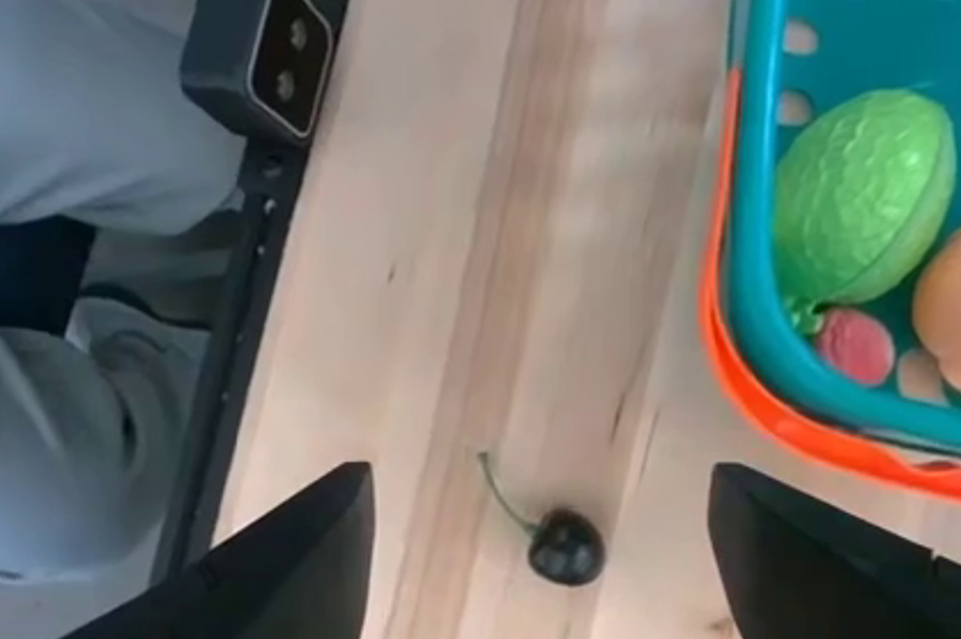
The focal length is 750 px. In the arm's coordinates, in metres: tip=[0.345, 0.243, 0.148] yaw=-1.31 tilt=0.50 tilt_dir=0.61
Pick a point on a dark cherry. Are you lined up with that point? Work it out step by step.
Dark cherry: at (569, 550)
Where the gripper would land: (606, 470)
Offset right in the image: about -0.012 m
Offset up in the image: about -0.026 m
Image right, in the arm's axes = (cos(yaw), sin(yaw)) = (cos(-1.31), sin(-1.31)) = (0.258, -0.966)
Image up, in the arm's axes = (-sin(yaw), cos(yaw)) = (0.966, 0.258)
Move = offset right * image right + offset up * image up = -0.012 * (0.258, -0.966) + (-0.026) * (0.966, 0.258) = (-0.028, 0.005) m
Target = tip + move = (0.345, 0.243) + (-0.028, 0.005) = (0.317, 0.248) m
Length of the move = sqrt((-0.028)^2 + 0.005^2) = 0.028 m
Lined up (within 0.02 m)? 0.028 >= 0.02, so no
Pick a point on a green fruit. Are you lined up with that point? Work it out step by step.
Green fruit: at (865, 173)
Where the gripper would land: (606, 470)
Offset right in the image: about 0.075 m
Offset up in the image: about 0.083 m
Image right, in the arm's axes = (cos(yaw), sin(yaw)) = (cos(-1.31), sin(-1.31)) = (0.258, -0.966)
Image up, in the arm's axes = (-sin(yaw), cos(yaw)) = (0.966, 0.258)
Move = offset right * image right + offset up * image up = 0.075 * (0.258, -0.966) + 0.083 * (0.966, 0.258) = (0.100, -0.051) m
Target = tip + move = (0.345, 0.243) + (0.100, -0.051) = (0.445, 0.192) m
Length of the move = sqrt(0.100^2 + (-0.051)^2) = 0.112 m
Lined up (within 0.02 m)? 0.112 >= 0.02, so no
